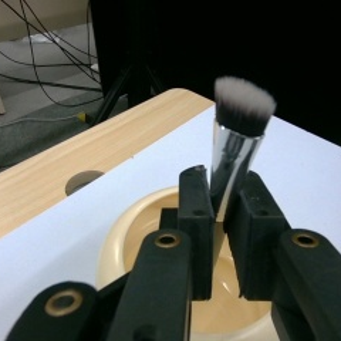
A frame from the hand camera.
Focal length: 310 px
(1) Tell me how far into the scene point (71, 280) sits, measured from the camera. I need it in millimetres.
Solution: 236 millimetres
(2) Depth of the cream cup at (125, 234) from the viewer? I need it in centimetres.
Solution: 15.2 centimetres
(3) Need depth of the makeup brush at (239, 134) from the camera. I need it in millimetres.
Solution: 71 millimetres
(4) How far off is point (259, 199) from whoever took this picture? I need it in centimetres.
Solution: 8.4 centimetres
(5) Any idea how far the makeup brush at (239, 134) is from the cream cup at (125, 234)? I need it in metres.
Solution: 0.097 metres
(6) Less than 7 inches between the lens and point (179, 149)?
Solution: No
